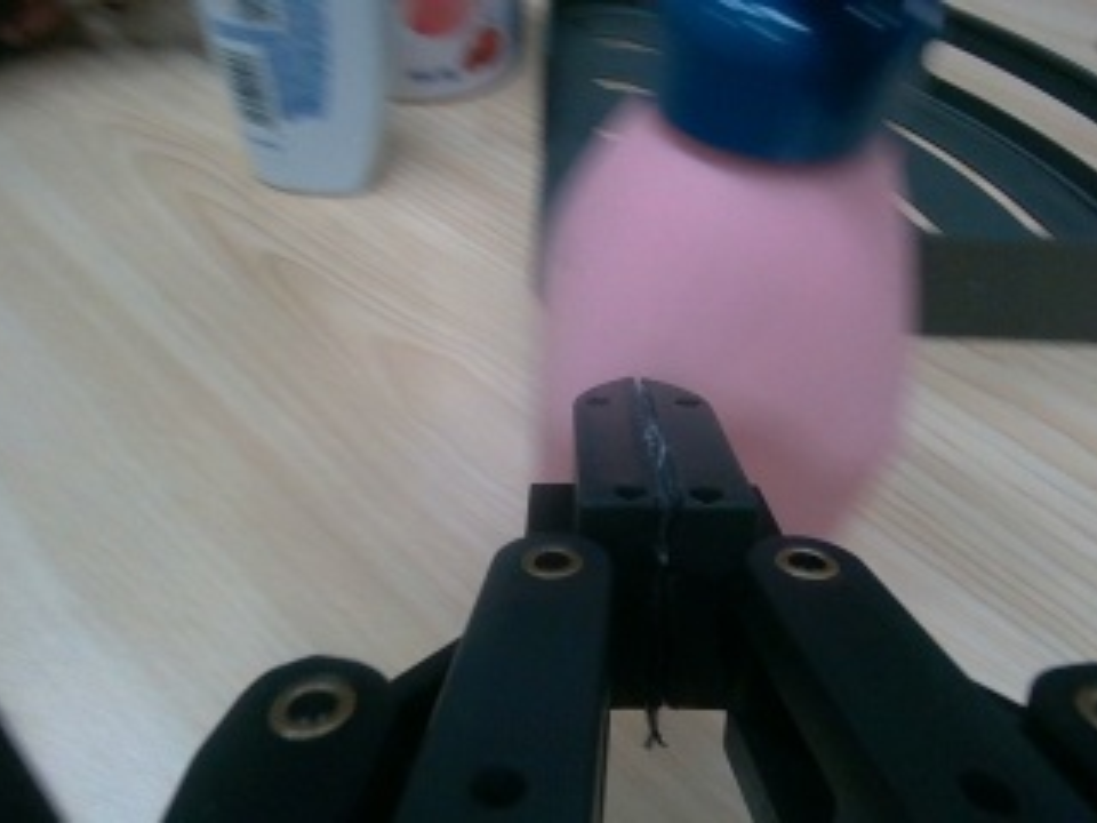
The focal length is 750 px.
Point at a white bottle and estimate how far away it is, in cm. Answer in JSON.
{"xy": [303, 49], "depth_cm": 23.3}
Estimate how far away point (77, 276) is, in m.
0.24
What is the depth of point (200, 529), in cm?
18.8
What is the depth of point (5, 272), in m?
0.24
